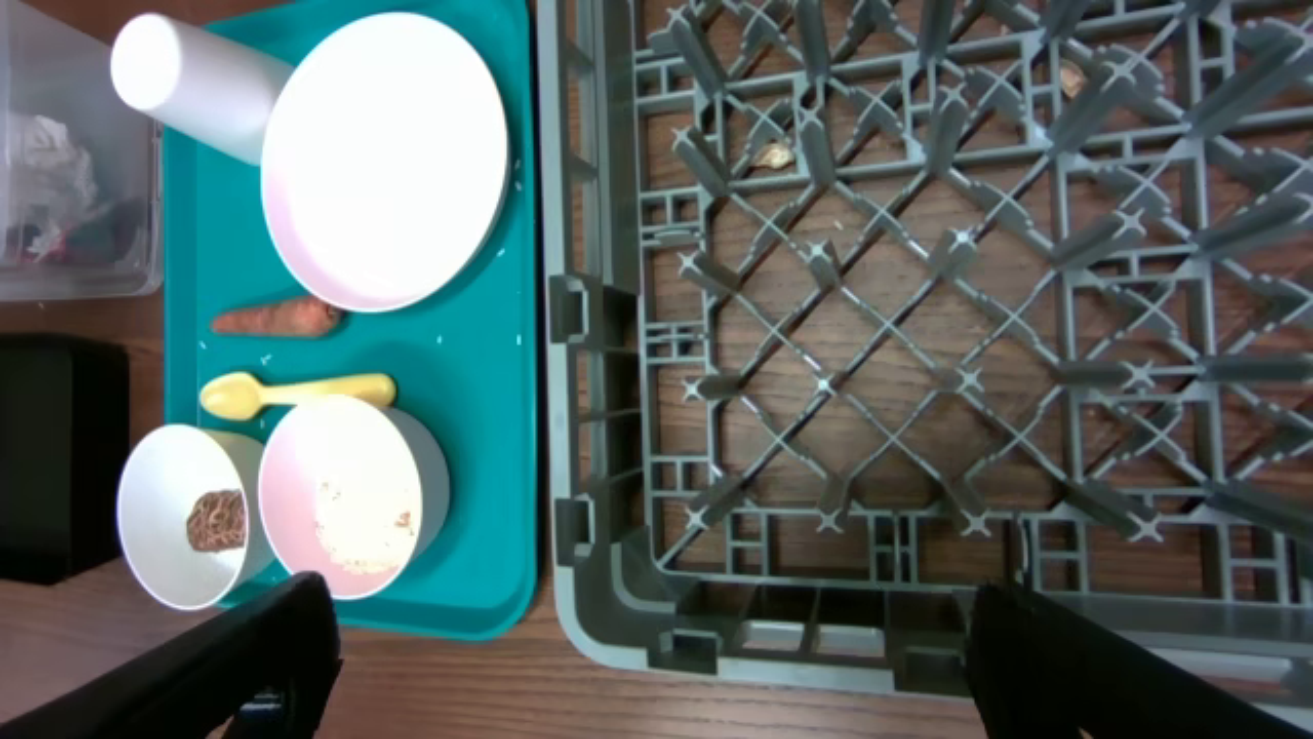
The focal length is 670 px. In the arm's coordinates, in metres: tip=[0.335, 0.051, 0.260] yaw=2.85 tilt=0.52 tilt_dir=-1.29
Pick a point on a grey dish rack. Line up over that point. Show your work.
Grey dish rack: at (1069, 413)
Where the gripper would land: (804, 435)
Error right in the picture ≈ 0.119 m
Error up in the picture ≈ 0.015 m
Picture right, in the arm's axes = (cos(yaw), sin(yaw)) = (cos(2.85), sin(2.85)) = (-0.958, 0.287)
Picture up, in the arm's axes = (-sin(yaw), cos(yaw)) = (-0.287, -0.958)
Move = error right × picture right + error up × picture up = 0.119 × (-0.958, 0.287) + 0.015 × (-0.287, -0.958) = (-0.118, 0.020) m
New position = tip + move = (0.335, 0.051) + (-0.118, 0.020) = (0.217, 0.071) m
Length of the move = √((-0.118)² + 0.020²) = 0.120 m
Lined up before moving (within 0.02 m)? 0.120 ≥ 0.02, so no
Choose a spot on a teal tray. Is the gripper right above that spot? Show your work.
Teal tray: at (454, 345)
Where the gripper would land: (804, 435)
Error right in the picture ≈ -0.214 m
Error up in the picture ≈ 0.049 m
Picture right, in the arm's axes = (cos(yaw), sin(yaw)) = (cos(2.85), sin(2.85)) = (-0.958, 0.287)
Picture up, in the arm's axes = (-sin(yaw), cos(yaw)) = (-0.287, -0.958)
Move = error right × picture right + error up × picture up = -0.214 × (-0.958, 0.287) + 0.049 × (-0.287, -0.958) = (0.191, -0.108) m
New position = tip + move = (0.335, 0.051) + (0.191, -0.108) = (0.526, -0.057) m
Length of the move = √(0.191² + (-0.108)²) = 0.219 m
Lined up (within 0.02 m)? 0.219 ≥ 0.02, so no
